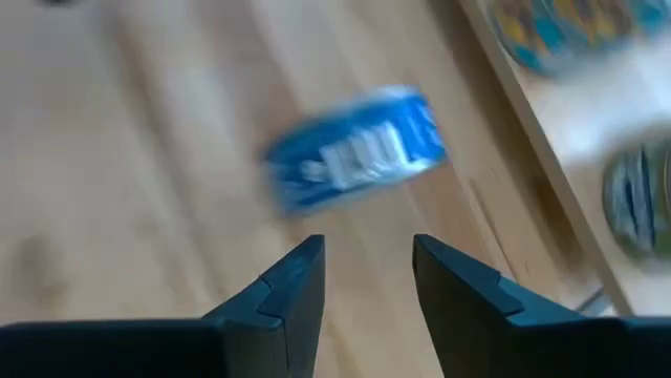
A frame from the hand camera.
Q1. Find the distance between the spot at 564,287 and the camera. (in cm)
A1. 24.6

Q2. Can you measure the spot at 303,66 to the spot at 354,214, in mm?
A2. 100

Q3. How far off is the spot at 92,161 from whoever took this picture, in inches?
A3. 6.8

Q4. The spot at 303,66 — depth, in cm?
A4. 21.7

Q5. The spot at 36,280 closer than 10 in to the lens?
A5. Yes

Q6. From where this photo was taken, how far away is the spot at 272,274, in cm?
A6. 7.6

